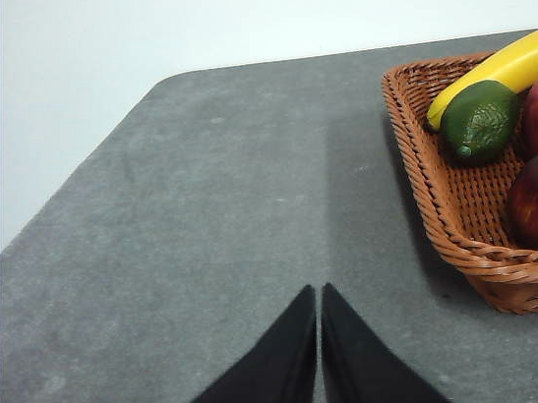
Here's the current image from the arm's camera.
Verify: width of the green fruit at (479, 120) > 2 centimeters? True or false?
True.

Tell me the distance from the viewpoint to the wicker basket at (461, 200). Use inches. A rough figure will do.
13

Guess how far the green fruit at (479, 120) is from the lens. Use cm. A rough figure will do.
33

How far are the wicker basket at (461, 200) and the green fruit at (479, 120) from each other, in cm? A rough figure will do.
6

